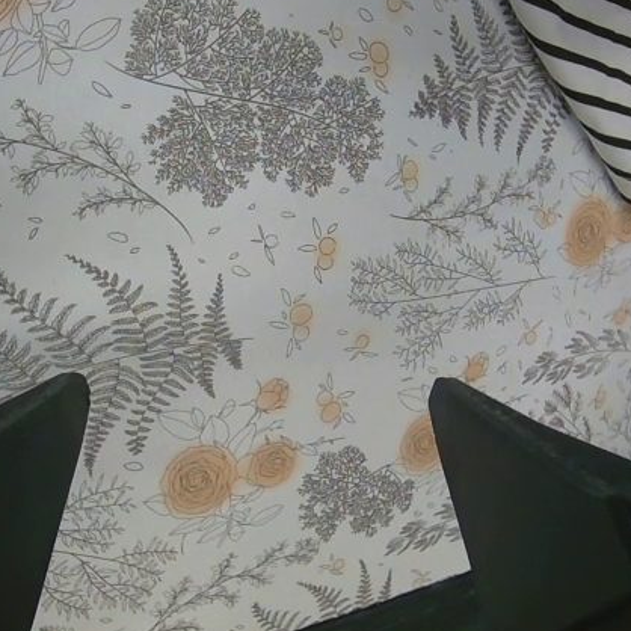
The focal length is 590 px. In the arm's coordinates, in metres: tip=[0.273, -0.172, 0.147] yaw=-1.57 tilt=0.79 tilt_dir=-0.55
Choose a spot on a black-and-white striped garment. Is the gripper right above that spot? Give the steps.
Black-and-white striped garment: pixel (612, 18)
Spot straight below the gripper: (125, 302)
Error right in the image ≈ 0.272 m
Error up in the image ≈ 0.143 m
Image right, in the arm's axes = (cos(yaw), sin(yaw)) = (cos(-1.57), sin(-1.57)) = (0.001, -1.000)
Image up, in the arm's axes = (-sin(yaw), cos(yaw)) = (1.000, 0.001)
Move = error right * image right + error up * image up = 0.272 * (0.001, -1.000) + 0.143 * (1.000, 0.001) = (0.143, -0.272) m
Goal = tip + move = (0.273, -0.172) + (0.143, -0.272) = (0.416, -0.444) m
Distance to move = sqrt(0.143^2 + (-0.272)^2) = 0.307 m
Lined up (within 0.02 m)? 0.307 >= 0.02, so no
